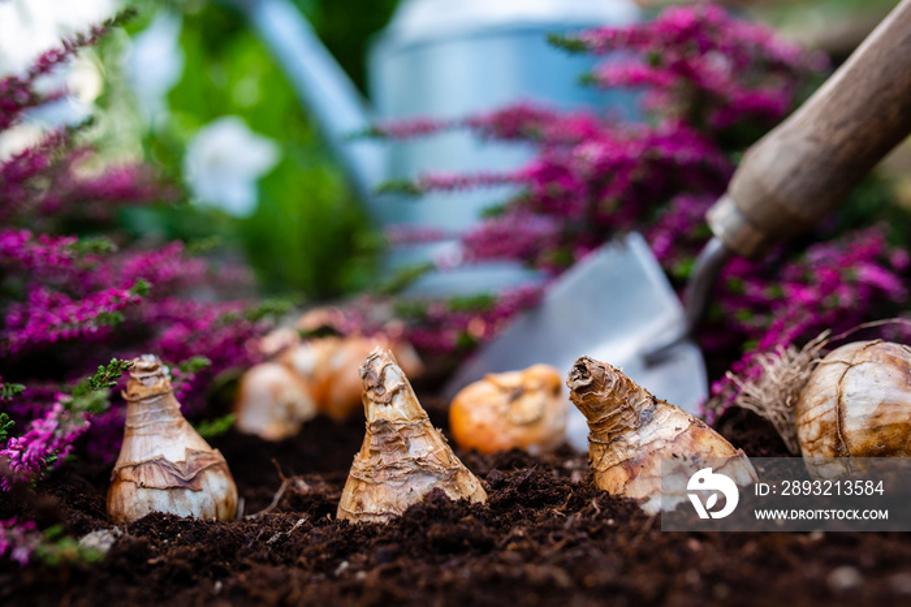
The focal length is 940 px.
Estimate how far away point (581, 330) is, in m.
0.503
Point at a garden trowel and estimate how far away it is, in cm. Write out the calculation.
Position in the image: (600, 330)
Edge pixels: (447, 384), (683, 319)
Apparent span = sqrt((683 - 447)^2 + (384 - 319)^2) = 245 px
Real span ≈ 13.0 cm
Depth = focal length * real span / apparent span = 940 * 13.0 / 245 = 49.9 cm
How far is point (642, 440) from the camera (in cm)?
32.8
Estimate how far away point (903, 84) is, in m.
0.366
